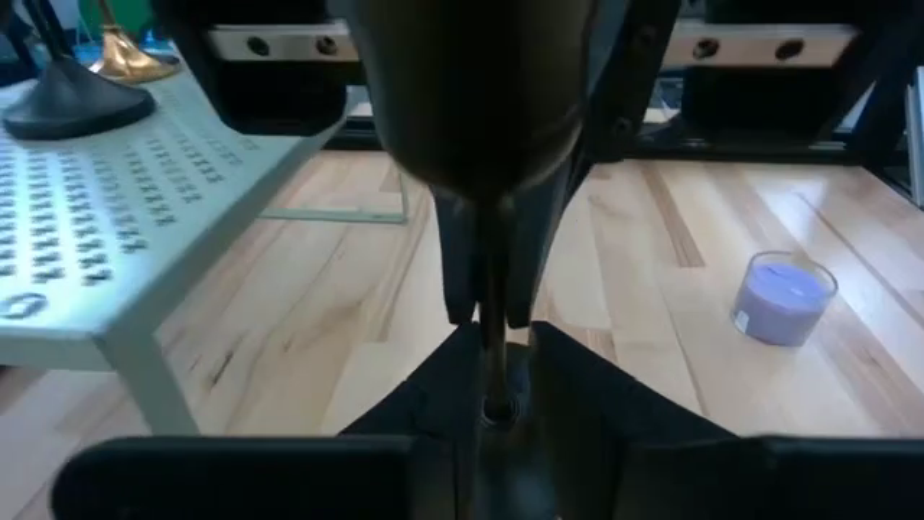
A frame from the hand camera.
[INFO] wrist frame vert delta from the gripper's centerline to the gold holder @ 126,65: Up: 7cm.
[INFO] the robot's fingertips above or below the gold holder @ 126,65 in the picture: Below.
